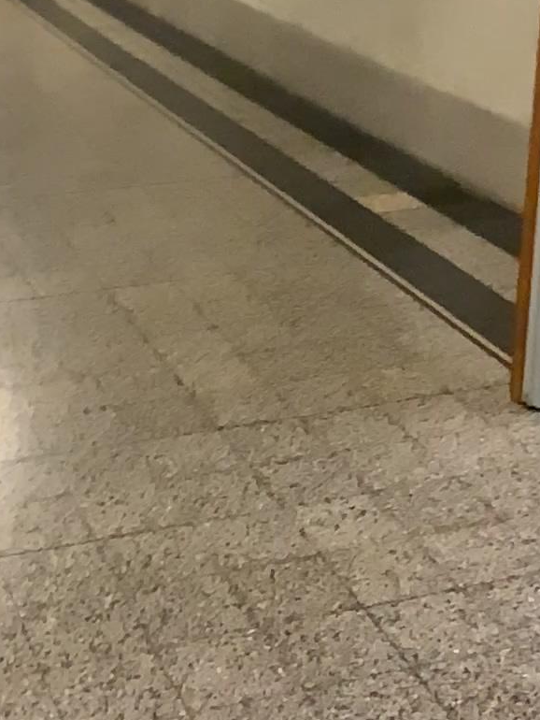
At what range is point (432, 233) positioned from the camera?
182 inches

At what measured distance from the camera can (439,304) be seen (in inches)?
163

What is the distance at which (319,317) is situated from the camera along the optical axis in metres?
4.03

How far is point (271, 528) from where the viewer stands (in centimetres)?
299

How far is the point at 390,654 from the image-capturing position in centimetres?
259

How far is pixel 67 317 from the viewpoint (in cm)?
401

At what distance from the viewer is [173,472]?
10.5ft
